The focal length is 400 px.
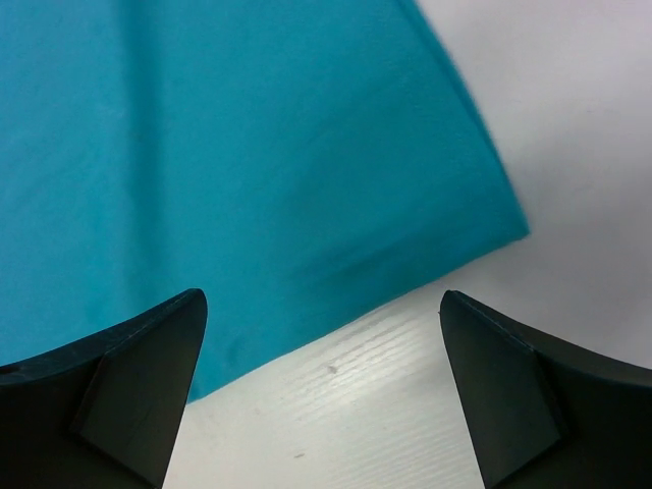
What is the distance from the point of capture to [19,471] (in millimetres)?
64

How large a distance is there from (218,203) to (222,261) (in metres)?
0.031

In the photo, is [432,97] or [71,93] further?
[71,93]

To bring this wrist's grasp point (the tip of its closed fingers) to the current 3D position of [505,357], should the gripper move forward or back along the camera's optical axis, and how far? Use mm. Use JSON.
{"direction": "back", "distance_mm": 56}

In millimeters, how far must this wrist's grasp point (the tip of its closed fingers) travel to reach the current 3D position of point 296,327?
66

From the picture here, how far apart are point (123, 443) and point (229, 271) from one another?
12.8 centimetres

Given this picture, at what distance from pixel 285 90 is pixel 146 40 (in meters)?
0.085

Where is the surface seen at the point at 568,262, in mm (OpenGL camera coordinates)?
(105, -8, -170)

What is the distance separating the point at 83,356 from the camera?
8.4cm

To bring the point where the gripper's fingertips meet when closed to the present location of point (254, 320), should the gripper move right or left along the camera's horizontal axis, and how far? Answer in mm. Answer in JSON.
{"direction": "left", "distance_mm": 34}

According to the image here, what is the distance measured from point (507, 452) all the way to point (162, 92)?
0.218 m

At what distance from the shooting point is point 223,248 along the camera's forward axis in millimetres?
214

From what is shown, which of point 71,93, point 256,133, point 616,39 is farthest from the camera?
point 71,93

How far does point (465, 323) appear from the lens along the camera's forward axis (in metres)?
0.122

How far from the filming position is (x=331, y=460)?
0.216m

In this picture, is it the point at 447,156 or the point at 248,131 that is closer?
the point at 447,156

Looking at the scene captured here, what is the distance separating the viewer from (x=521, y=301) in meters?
0.178

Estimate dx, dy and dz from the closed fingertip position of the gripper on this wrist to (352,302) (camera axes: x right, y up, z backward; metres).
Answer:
(0.017, -0.010, -0.050)

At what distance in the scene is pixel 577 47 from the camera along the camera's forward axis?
0.520ft

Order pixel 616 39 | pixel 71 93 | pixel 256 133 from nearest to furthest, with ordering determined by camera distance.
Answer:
pixel 616 39 < pixel 256 133 < pixel 71 93

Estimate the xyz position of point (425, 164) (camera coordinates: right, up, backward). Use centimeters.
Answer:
(4.6, 3.5, -18.1)

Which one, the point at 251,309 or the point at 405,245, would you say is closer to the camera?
the point at 405,245

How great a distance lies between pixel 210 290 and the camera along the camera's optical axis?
0.720 ft

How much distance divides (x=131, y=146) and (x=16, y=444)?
0.190 metres

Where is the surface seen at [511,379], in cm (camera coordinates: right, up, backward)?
(4.3, -3.1, -9.0)

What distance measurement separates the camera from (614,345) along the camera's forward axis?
16.9 cm
